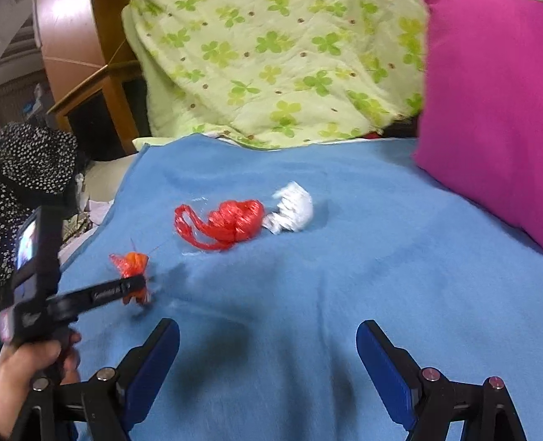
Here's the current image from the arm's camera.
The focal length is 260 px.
What's the z-distance of the spot at pixel (285, 366) from the camera? ~182 millimeters
Can you tell me which is farther away, the spot at pixel (160, 220) or the spot at pixel (429, 418)? The spot at pixel (160, 220)
Which is the more faraway one, the spot at pixel (118, 394) or the spot at pixel (326, 44)? The spot at pixel (326, 44)
does the spot at pixel (51, 283) sit closer to the lens than the spot at pixel (164, 198) does Yes
For the log: distance between the spot at pixel (160, 220) and the spot at pixel (51, 283)? ~326 millimeters
